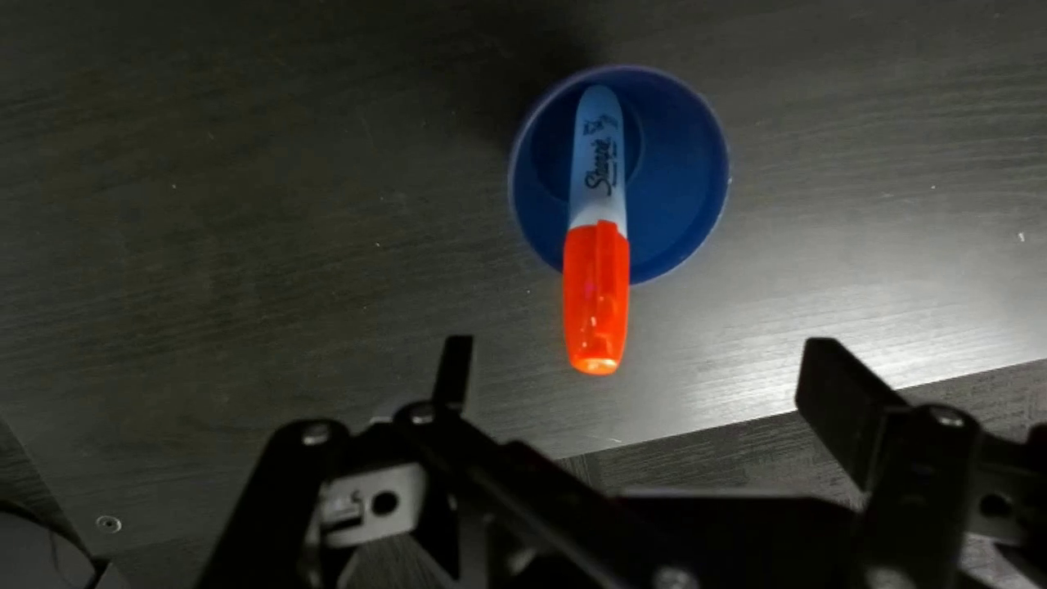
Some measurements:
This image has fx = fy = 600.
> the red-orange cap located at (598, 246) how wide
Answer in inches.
0.8
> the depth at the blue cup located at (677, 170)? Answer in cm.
23.9
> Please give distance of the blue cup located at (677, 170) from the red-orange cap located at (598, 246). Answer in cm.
6.7
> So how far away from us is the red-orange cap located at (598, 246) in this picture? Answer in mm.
195
